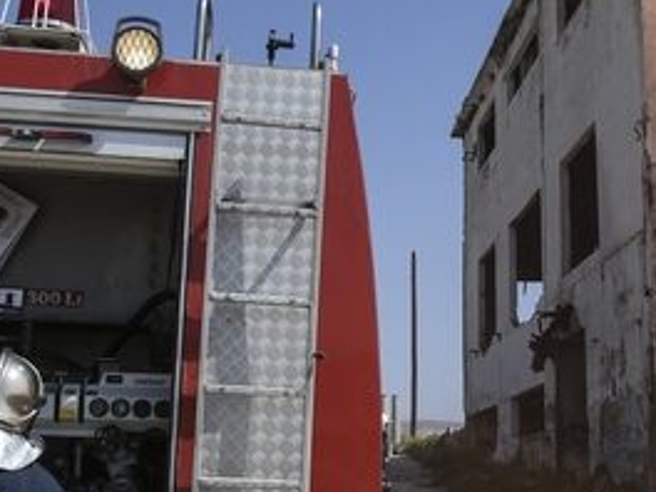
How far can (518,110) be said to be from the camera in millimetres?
23951

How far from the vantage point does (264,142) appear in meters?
3.70

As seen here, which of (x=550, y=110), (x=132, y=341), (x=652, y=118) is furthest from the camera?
(x=550, y=110)

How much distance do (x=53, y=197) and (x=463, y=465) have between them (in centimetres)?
2105

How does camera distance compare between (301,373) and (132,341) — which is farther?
(132,341)

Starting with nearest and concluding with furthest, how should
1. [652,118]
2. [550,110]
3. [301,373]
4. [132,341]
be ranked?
[301,373] < [132,341] < [652,118] < [550,110]

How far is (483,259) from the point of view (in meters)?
28.1

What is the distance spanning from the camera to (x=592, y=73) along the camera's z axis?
59.5ft

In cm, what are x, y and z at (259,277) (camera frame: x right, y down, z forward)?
(-21, 10, 358)

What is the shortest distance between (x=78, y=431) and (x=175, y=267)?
0.96 m

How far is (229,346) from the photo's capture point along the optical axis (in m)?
3.53

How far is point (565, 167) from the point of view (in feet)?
66.3

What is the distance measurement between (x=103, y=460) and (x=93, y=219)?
127cm

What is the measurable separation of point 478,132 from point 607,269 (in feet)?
42.1

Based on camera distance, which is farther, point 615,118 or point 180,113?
point 615,118

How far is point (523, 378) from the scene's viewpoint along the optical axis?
22.6 meters

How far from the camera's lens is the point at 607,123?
17149 mm

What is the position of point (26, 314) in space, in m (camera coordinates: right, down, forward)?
(-1.23, 0.29, 4.86)

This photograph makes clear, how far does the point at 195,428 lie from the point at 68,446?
88cm

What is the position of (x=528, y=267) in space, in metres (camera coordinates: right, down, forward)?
(4.70, 0.49, 26.00)

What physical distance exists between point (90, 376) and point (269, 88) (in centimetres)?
125

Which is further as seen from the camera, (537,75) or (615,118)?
(537,75)

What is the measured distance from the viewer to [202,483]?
3412 millimetres
